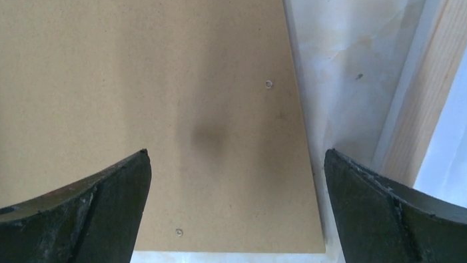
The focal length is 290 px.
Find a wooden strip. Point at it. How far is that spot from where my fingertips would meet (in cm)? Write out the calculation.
Where the fingertips would meet: at (237, 156), depth ≈ 14.9 cm
Wooden strip: at (432, 80), depth ≈ 12.9 cm
Ahead = object depth − fingertip depth = 12.9 − 14.9 = -2.0 cm
Right of the fingertips ≈ 8.8 cm
Down from the fingertips ≈ -3.7 cm
Total distance = √(ahead² + right² + down²) = √((-2.0)² + 8.8² + (-3.7)²) = 9.8 cm
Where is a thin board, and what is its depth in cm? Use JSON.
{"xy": [126, 50], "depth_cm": 17.5}
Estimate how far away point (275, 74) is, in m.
0.15
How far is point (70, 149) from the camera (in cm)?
20.3
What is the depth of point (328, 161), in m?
0.14
